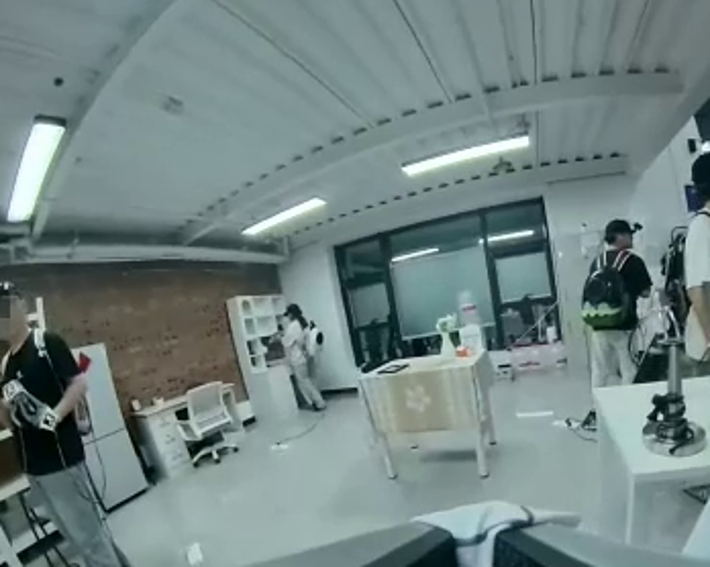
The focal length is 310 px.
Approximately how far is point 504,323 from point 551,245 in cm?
128.0

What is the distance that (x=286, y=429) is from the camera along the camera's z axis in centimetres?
369.1

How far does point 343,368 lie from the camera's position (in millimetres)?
5046

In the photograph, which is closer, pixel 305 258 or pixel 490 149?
pixel 490 149

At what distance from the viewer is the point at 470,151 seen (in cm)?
257.1

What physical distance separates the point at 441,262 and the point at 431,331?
1.063 metres

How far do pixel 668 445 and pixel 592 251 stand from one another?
3353 mm

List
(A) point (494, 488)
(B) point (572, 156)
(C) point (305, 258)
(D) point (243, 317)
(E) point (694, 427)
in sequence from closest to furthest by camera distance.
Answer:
(E) point (694, 427), (A) point (494, 488), (B) point (572, 156), (D) point (243, 317), (C) point (305, 258)

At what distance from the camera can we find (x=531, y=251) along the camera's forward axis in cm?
384.2

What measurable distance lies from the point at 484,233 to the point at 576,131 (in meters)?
1.862

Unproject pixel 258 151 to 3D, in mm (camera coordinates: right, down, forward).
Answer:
(-903, -1187, 2926)

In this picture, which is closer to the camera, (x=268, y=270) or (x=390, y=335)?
(x=390, y=335)

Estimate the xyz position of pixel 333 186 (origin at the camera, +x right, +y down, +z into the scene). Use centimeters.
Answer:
(-28.2, -116.1, 390.0)

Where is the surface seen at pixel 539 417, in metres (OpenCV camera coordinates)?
(1.535, 1.120, 2.117)

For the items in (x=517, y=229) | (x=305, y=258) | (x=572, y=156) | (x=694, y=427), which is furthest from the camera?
(x=305, y=258)

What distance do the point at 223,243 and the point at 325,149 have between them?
247.3cm

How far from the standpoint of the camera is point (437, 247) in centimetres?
454.1

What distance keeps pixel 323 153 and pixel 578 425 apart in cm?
328.2

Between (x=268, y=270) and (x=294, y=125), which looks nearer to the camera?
(x=294, y=125)

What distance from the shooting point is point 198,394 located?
317.4 cm

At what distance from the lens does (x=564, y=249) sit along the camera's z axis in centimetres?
307.2

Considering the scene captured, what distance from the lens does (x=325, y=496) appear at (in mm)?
1876

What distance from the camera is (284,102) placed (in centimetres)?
233.4
